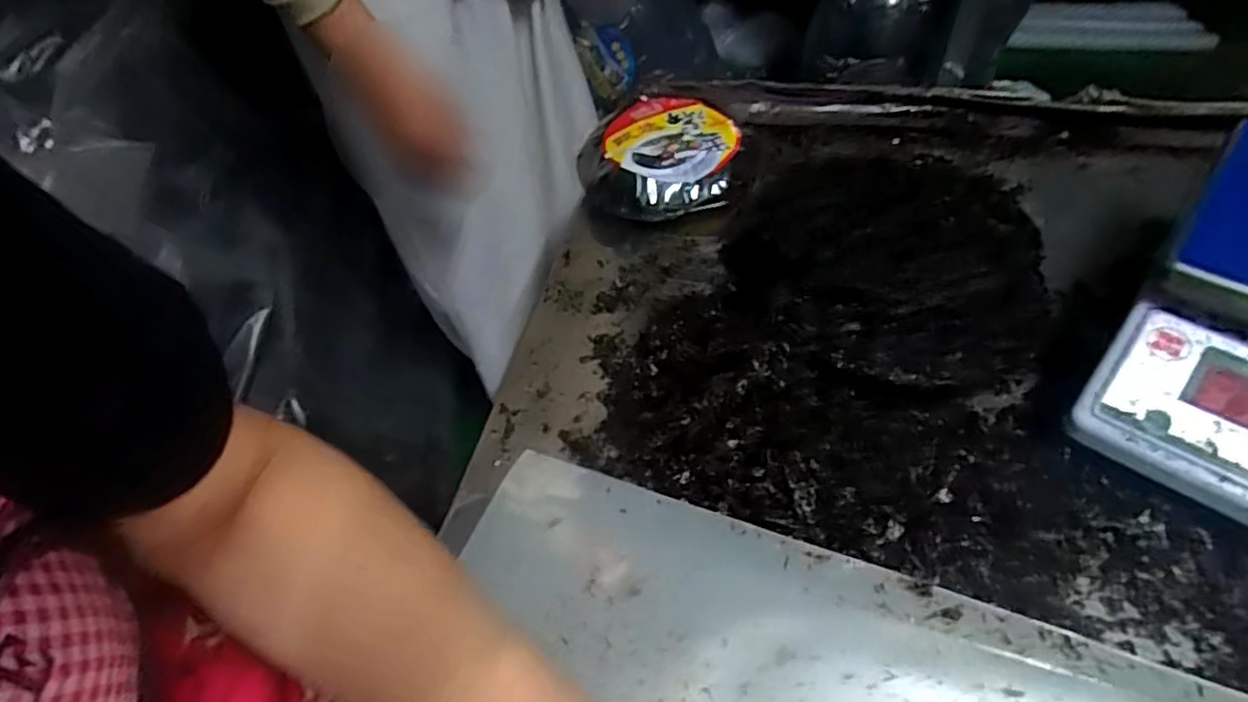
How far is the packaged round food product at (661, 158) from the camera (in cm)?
60.8
